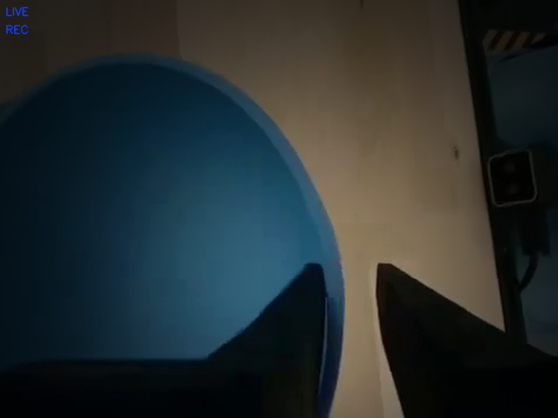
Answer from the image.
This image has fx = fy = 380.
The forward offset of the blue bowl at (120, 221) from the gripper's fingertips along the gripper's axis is 1.9 in.
